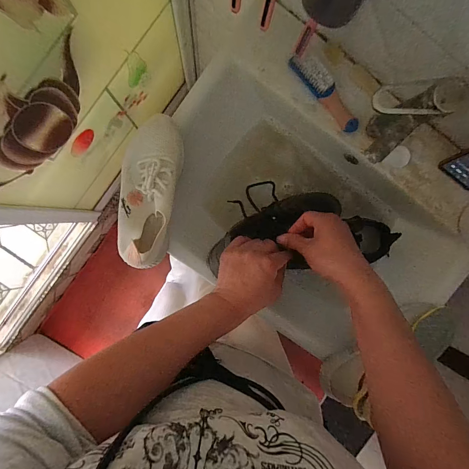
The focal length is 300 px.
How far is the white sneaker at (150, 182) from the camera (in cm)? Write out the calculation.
Opposite edges: (161, 113), (134, 268)
Physical size across the line of sight ~ 24.1 cm
Size in the image = sqrt((161 - 134)**2 + (268 - 113)**2) = 157 px
Distance = focal length * physical size / size in the image = 300 * 24.1 / 157 = 46.1 cm
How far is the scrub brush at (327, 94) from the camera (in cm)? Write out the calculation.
Opposite edges: (293, 55), (356, 131)
Physical size across the line of sight ~ 16.6 cm
Size in the image = sqrt((356 - 293)**2 + (131 - 55)**2) = 99 px
Distance = focal length * physical size / size in the image = 300 * 16.6 / 99 = 50.3 cm
